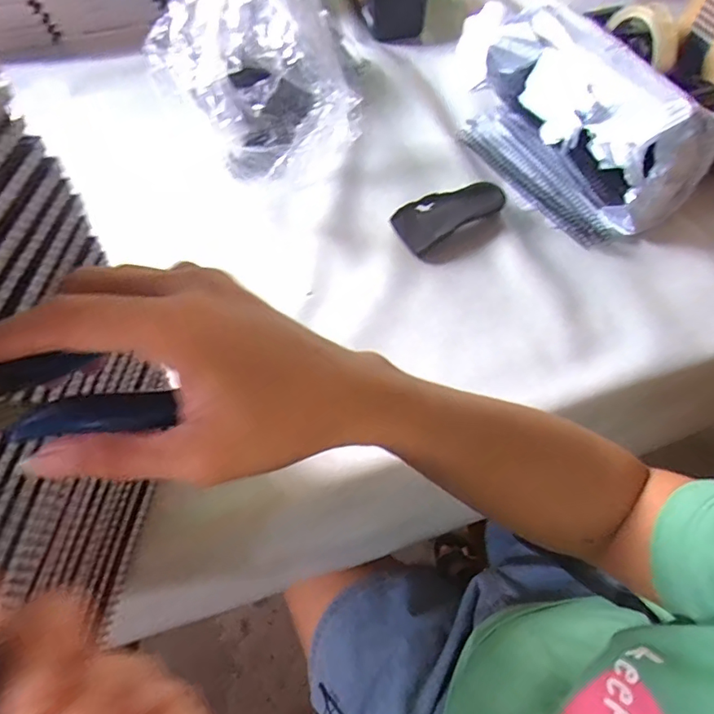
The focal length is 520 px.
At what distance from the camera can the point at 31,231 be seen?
0.828 ft

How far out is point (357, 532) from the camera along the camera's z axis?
444 millimetres

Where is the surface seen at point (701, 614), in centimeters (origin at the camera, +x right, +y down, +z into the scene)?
(15.5, 11.6, 23.2)

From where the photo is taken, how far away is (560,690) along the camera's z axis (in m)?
0.35

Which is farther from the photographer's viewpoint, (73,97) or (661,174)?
(73,97)

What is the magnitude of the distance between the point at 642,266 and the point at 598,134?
13.4cm

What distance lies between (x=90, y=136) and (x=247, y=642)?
922mm

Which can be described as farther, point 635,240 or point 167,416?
point 635,240

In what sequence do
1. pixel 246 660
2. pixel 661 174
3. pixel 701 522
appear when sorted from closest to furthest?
pixel 701 522
pixel 661 174
pixel 246 660

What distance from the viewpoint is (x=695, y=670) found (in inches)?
8.57

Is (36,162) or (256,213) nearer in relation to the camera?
(36,162)

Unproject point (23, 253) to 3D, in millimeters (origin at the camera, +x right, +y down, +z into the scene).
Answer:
(-158, -49, 247)

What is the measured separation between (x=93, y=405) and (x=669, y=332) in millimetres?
480

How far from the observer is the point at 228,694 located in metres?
0.99

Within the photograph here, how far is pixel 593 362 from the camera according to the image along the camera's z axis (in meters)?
0.46

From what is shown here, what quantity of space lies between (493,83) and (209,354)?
0.61 meters

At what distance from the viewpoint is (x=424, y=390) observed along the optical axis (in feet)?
0.72

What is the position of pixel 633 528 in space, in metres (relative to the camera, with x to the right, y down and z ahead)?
(0.152, 0.094, 0.282)

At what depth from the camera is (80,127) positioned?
708 mm

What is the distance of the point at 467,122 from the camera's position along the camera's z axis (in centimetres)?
63.8

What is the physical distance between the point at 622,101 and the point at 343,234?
287 mm

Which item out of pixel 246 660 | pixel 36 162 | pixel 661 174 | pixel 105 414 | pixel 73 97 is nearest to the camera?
pixel 105 414

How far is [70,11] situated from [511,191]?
0.65m
